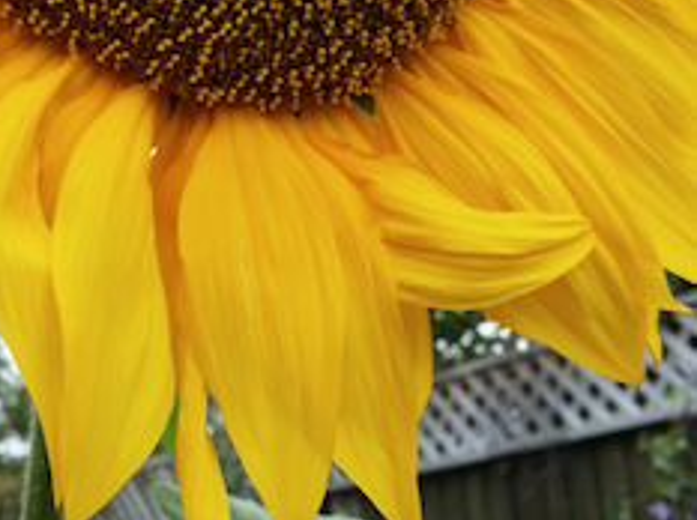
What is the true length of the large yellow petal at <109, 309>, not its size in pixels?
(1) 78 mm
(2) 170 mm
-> 1
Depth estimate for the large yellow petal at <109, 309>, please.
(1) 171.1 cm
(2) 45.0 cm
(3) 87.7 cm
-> 2
